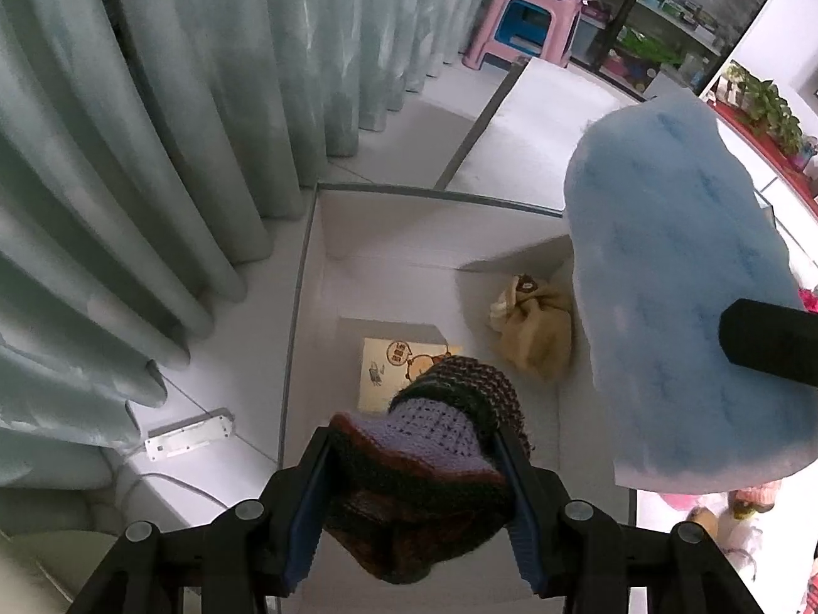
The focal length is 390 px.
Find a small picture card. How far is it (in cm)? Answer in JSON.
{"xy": [396, 363], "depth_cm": 27.1}
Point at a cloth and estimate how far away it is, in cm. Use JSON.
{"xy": [675, 310], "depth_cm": 10.0}
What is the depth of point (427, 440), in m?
0.100
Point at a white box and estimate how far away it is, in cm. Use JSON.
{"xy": [311, 259], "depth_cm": 22.6}
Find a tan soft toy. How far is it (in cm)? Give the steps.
Location: (534, 322)
Edge pixels: (490, 310), (572, 340)
Size in pixels = √((572 - 490)² + (340 - 310)²) = 87 px
Real size ≈ 6.6 cm
Distance = focal length · real size / size in pixels = 390 · 6.6 / 87 = 29.6 cm
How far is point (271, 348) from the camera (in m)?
0.836
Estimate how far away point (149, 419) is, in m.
0.736
